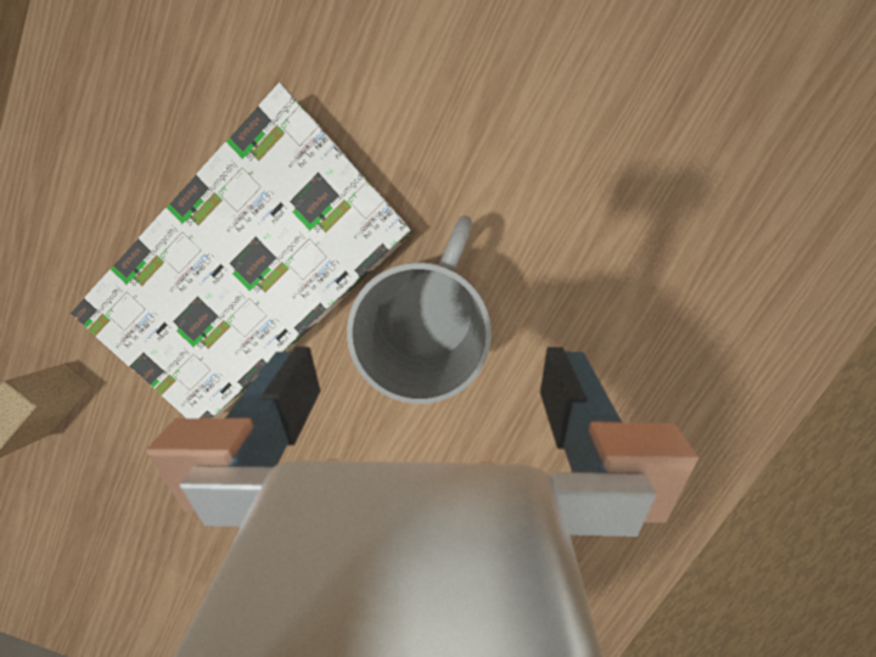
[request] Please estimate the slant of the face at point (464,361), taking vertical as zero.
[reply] About 1°
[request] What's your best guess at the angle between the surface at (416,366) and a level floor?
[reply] About 88°
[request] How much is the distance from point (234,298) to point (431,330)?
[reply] About 15 centimeters
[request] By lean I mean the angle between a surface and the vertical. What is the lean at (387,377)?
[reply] About 0°
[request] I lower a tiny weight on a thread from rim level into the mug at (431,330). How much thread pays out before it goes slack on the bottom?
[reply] About 8 centimeters
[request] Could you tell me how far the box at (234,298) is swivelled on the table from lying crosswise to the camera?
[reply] About 42°
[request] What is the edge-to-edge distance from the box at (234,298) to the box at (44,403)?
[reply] About 6 centimeters
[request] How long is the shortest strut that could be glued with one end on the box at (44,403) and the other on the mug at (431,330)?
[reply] About 25 centimeters
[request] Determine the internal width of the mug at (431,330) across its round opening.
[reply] About 8 centimeters
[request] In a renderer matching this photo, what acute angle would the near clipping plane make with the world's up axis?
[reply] About 78°
